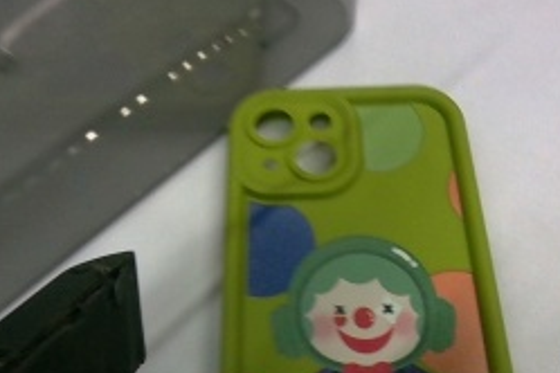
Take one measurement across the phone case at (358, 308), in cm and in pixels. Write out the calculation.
Physical span ≈ 7.3 cm
Endpoints: (226, 308), (498, 308)
Span in pixels = 498 - 226 = 272 px
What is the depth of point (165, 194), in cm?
15.9
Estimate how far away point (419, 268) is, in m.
0.137
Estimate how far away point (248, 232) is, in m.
0.142
